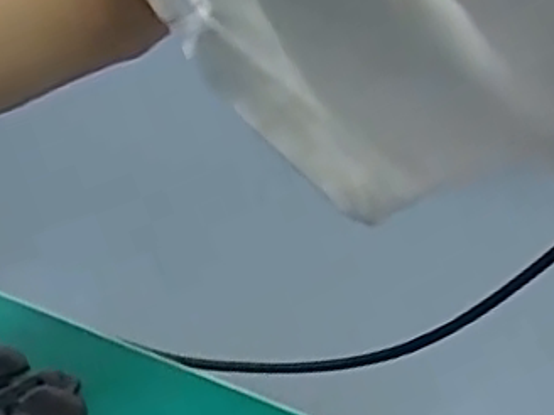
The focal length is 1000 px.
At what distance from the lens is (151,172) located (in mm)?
462

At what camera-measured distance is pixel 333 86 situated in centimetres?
31.0

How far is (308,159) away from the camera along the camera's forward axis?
0.330 metres

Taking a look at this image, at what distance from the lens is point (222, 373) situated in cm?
51.4

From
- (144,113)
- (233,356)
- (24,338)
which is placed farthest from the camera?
(233,356)

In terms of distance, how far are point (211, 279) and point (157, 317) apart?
1.31 inches

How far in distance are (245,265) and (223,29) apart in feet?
0.688

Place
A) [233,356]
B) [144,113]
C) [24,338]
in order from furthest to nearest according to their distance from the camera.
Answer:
[233,356]
[144,113]
[24,338]

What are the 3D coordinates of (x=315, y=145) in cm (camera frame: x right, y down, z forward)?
(1.2, -2.0, 32.6)

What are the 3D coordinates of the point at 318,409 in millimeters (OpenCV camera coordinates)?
(21, 101, 497)

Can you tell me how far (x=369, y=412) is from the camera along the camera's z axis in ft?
1.586

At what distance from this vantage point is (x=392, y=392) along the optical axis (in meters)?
0.477

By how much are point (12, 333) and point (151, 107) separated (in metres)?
0.144

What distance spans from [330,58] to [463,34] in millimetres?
40

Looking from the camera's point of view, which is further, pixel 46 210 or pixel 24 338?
pixel 46 210

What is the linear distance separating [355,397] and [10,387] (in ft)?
0.749

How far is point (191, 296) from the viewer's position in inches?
19.51

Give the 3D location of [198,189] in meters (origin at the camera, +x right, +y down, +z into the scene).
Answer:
(-0.037, -0.008, 0.472)

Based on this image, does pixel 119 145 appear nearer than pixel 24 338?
No

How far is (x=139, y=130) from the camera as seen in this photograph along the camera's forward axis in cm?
44.8

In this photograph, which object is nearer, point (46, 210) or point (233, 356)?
point (46, 210)

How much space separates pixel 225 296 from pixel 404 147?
19.8 cm

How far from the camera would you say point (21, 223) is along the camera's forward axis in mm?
456
